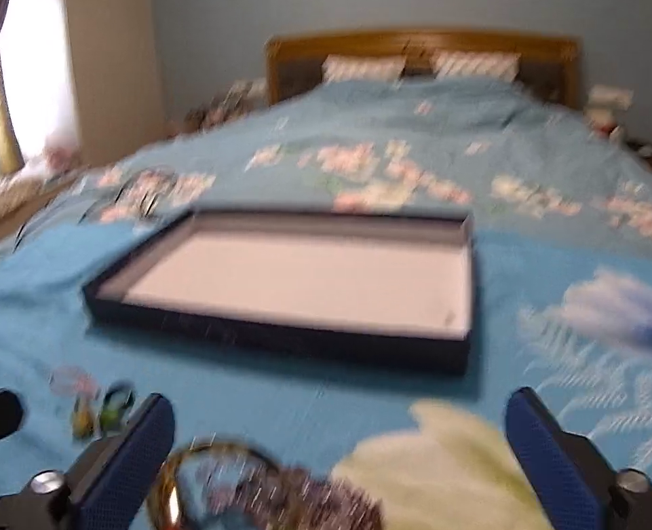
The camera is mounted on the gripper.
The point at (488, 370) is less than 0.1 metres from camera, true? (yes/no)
no

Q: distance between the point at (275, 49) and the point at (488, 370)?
Estimated: 2.5 metres.

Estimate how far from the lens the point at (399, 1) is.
Estimated at 2.0 metres.

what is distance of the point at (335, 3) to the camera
About 2.1 metres from the camera.

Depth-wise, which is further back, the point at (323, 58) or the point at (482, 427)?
My answer is the point at (323, 58).

